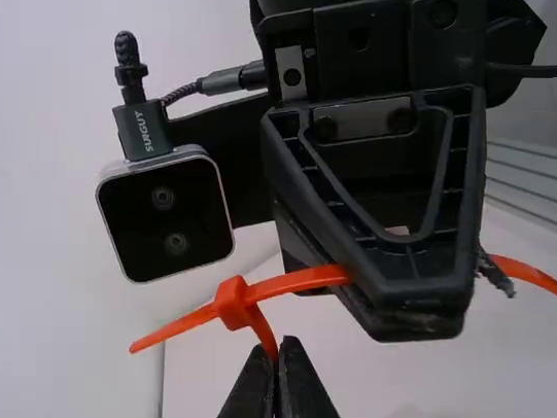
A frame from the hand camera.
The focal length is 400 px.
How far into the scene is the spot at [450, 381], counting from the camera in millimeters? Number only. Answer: 463
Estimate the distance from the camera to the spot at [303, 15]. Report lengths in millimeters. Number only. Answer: 129
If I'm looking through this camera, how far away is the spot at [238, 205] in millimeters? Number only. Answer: 159
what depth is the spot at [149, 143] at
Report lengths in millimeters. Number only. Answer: 143
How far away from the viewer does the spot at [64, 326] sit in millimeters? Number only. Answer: 655
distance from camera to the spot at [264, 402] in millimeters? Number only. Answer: 64
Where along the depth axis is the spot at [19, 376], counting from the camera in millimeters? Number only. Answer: 515
